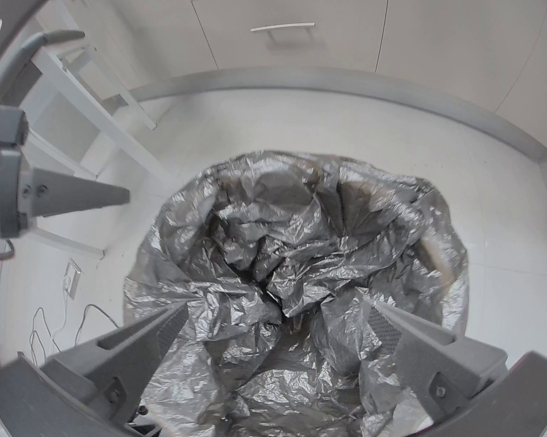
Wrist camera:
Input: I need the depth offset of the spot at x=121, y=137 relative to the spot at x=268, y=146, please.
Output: -191 millimeters.
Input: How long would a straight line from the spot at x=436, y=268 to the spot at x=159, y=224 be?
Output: 190 millimeters.
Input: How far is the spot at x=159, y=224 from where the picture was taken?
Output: 129 millimeters.
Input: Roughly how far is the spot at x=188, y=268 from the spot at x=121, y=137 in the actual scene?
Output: 312 millimeters.
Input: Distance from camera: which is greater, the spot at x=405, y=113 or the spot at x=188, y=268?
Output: The spot at x=405, y=113.
